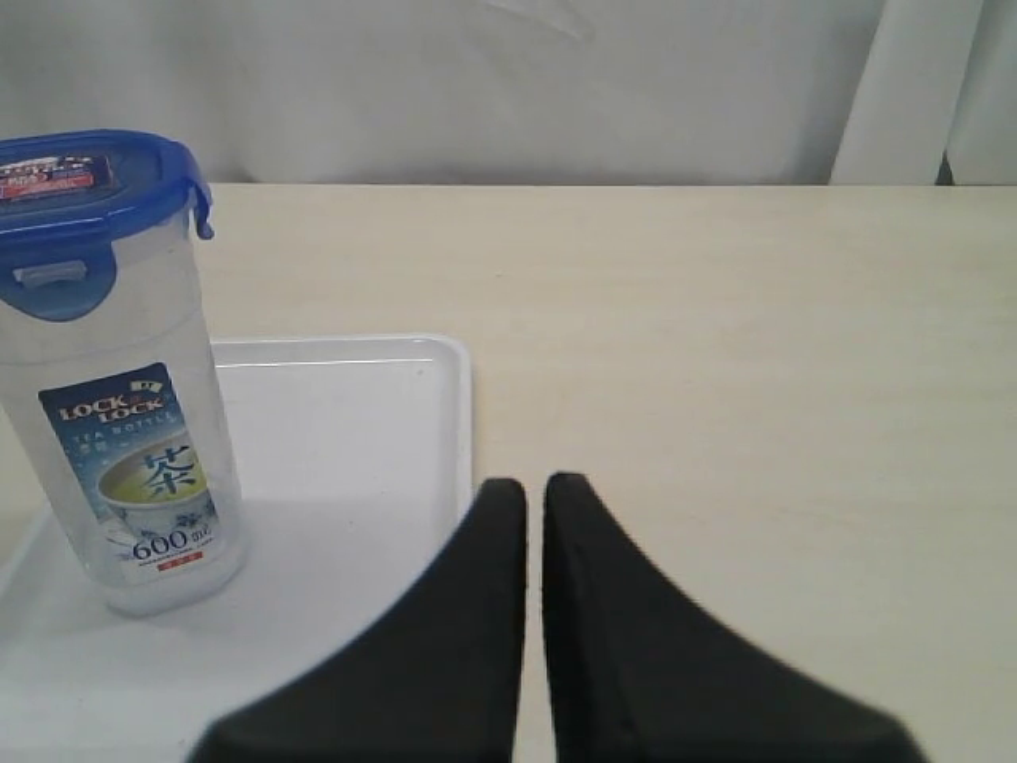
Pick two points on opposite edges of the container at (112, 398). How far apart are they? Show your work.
Real size: about 18.8 cm
Edge pixels: (88, 133), (137, 612)
Apparent size = sqrt((137 - 88)^2 + (612 - 133)^2) = 481 px
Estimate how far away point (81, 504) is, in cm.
28.2
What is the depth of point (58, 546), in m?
0.35
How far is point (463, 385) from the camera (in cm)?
44.4
